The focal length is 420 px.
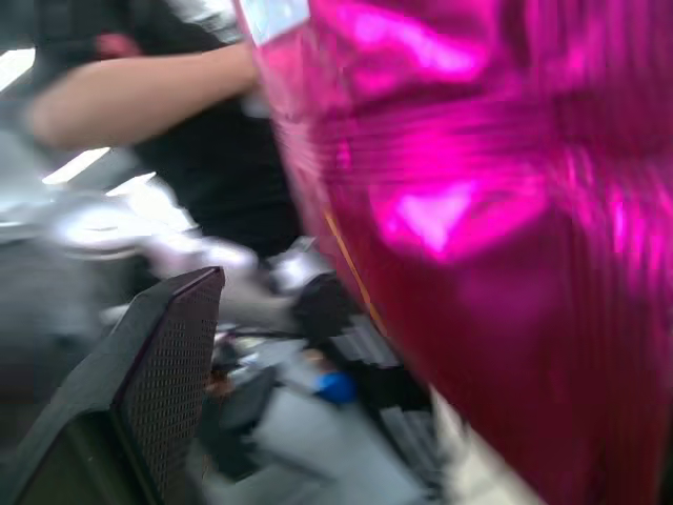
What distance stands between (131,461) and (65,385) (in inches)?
0.60

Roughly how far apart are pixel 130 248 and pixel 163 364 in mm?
235

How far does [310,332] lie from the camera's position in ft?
1.232

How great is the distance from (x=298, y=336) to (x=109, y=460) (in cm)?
32.0

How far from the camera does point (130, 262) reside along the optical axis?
0.906 feet

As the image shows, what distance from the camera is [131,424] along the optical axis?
5.9 cm

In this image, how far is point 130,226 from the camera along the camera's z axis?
0.936 feet

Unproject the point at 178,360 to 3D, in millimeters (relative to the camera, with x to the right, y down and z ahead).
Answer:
(-28, 20, 75)

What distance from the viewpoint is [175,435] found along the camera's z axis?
0.071 metres

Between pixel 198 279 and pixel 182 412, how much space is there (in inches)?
1.07

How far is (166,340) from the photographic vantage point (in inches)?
2.78

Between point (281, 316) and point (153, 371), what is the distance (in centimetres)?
29.9

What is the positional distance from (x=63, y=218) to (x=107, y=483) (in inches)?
9.34

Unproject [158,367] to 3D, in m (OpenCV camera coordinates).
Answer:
(-0.028, 0.019, 0.067)

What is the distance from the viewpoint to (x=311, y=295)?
0.364 metres

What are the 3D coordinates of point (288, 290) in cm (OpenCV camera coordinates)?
(-3.7, 3.7, 36.8)

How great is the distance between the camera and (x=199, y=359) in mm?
85

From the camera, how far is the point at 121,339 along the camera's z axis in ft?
0.225
